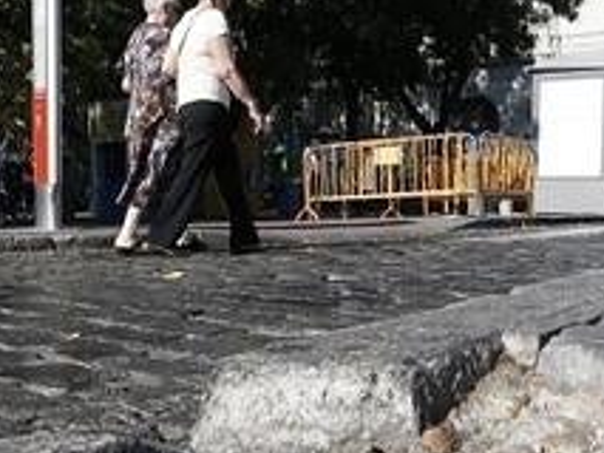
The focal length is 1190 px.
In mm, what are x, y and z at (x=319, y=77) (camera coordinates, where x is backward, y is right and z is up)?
(-26932, 394, 3400)

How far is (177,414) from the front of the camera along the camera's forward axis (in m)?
2.88

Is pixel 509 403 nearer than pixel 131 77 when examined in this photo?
Yes

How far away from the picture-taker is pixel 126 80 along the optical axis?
8.50 meters

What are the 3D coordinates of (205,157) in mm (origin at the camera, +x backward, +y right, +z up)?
(-7431, -600, 437)

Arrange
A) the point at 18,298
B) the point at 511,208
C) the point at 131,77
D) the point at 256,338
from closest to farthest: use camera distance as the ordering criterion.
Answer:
the point at 256,338 < the point at 18,298 < the point at 131,77 < the point at 511,208

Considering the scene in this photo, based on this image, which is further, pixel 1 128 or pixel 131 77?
pixel 1 128

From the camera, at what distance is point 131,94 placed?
8.28 metres

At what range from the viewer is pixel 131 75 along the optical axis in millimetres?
8275

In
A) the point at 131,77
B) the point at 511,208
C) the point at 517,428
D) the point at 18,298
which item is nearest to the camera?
the point at 517,428

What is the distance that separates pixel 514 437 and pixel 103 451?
1.10 m

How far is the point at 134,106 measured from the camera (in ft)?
26.8

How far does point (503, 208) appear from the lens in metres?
19.8

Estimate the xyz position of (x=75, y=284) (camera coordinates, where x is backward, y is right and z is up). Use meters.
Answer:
(-6.05, -1.14, -0.29)

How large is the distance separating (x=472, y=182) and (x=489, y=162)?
75cm

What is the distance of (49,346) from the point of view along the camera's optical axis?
12.9 feet

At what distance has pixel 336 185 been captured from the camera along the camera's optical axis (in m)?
20.2

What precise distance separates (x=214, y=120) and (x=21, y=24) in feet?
45.3

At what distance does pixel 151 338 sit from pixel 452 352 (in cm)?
169

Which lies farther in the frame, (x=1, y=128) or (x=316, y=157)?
(x=1, y=128)

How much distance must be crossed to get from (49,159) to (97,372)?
6.66 meters

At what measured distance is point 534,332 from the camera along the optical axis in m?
3.04

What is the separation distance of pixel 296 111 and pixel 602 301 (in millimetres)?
25436
